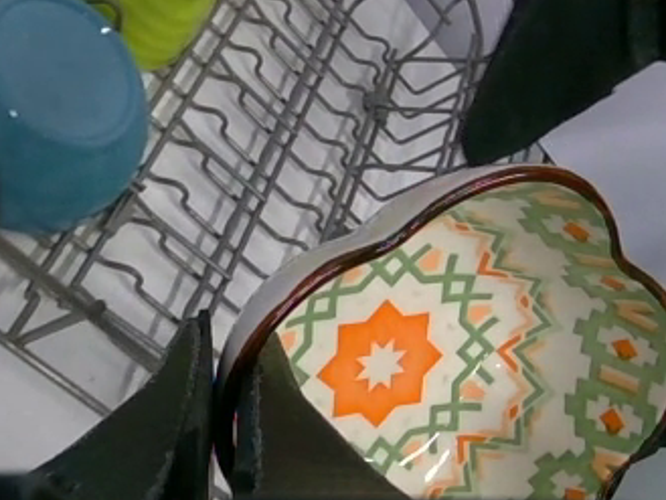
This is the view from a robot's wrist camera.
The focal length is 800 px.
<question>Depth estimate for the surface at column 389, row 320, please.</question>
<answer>16.3 centimeters</answer>
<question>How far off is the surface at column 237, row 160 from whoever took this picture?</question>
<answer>45.1 centimeters</answer>
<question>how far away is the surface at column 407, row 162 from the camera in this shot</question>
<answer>56.2 centimeters</answer>
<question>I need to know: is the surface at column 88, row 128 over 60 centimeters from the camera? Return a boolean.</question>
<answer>false</answer>
